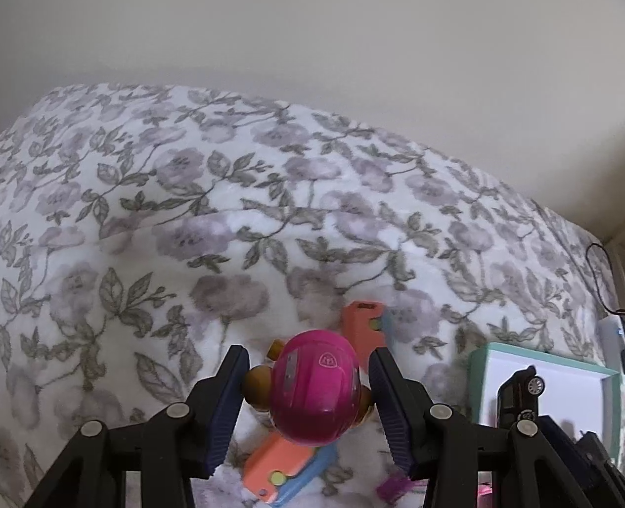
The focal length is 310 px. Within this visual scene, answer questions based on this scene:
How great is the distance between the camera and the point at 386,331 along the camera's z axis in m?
0.237

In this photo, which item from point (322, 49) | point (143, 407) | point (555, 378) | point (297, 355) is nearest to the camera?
point (297, 355)

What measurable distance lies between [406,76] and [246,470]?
1.606 feet

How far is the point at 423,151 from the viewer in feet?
1.368

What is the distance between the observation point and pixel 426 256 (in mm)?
307

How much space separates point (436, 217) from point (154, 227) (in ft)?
1.027

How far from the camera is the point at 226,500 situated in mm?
159

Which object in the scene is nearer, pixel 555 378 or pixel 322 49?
pixel 555 378

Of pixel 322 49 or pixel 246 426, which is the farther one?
pixel 322 49

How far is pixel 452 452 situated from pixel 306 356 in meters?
0.054

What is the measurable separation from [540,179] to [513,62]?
0.729 ft

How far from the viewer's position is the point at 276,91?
1.415 feet

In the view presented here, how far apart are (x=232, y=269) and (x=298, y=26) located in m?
0.360

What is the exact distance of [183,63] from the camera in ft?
1.347

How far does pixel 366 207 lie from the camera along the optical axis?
1.086 feet

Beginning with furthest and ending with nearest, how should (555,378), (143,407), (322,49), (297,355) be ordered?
1. (322,49)
2. (555,378)
3. (143,407)
4. (297,355)

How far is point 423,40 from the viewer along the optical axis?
12.91 inches

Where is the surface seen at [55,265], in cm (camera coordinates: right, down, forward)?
(-26.3, 0.7, 22.8)

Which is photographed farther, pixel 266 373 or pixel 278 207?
pixel 278 207

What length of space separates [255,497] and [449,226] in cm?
34.1

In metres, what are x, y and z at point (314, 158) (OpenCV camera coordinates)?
(0.003, -0.118, 0.363)

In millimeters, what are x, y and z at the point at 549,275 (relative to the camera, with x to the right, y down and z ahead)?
(334, 24, 334)

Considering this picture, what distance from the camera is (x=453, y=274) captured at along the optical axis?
0.982 ft
